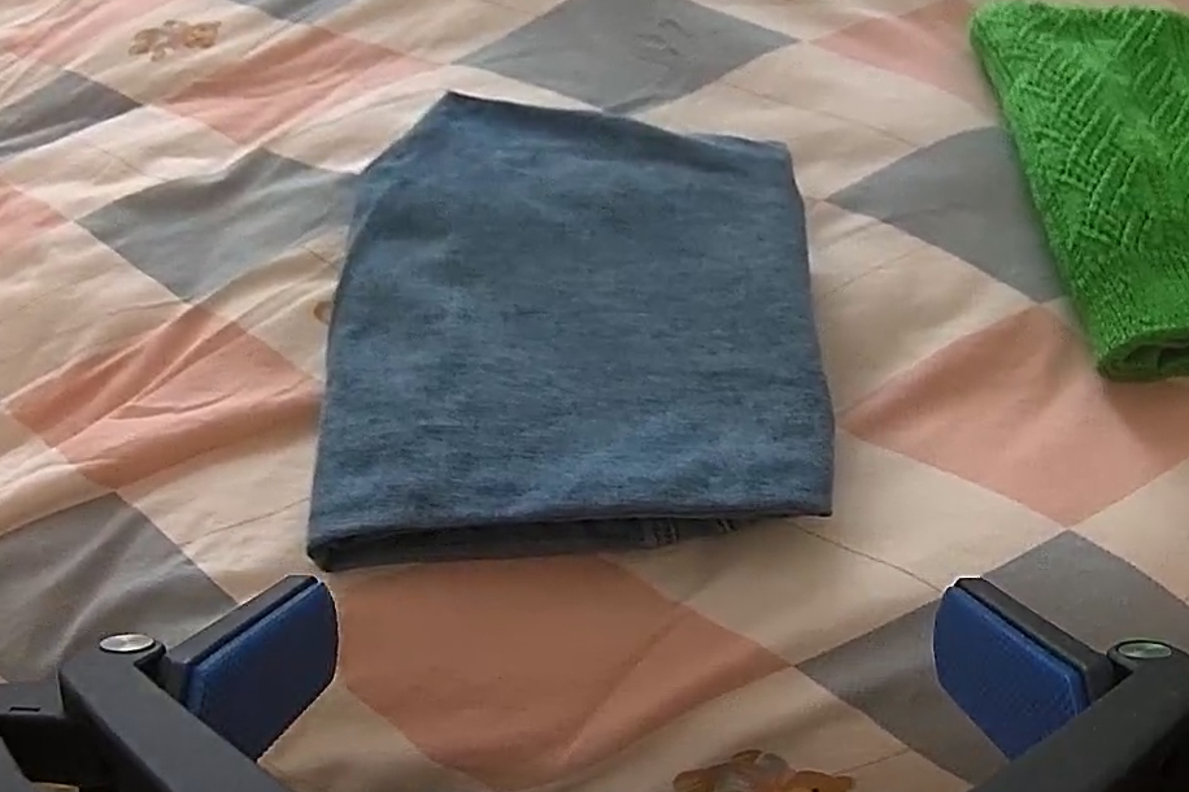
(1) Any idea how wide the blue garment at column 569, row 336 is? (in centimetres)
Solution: About 24.1 cm
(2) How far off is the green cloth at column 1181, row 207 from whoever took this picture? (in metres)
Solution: About 0.472 m
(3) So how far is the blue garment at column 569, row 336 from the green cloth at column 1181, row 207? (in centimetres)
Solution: About 34.4 cm
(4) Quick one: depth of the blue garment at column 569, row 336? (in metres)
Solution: About 0.459 m
